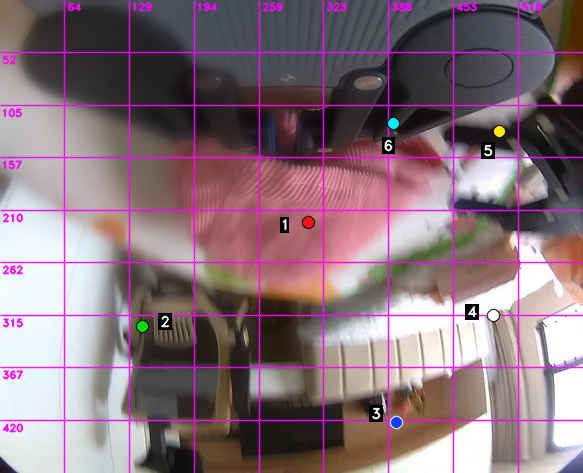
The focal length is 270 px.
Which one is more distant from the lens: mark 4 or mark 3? Comparing mark 3 and mark 4, the more distant object is mark 4.
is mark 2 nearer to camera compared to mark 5 No.
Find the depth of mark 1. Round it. Mark 1 appears at a camera distance of 0.19 m.
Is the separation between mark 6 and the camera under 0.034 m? No.
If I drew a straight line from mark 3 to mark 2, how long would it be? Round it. The real-world distance between mark 3 and mark 2 is approximately 1.96 m.
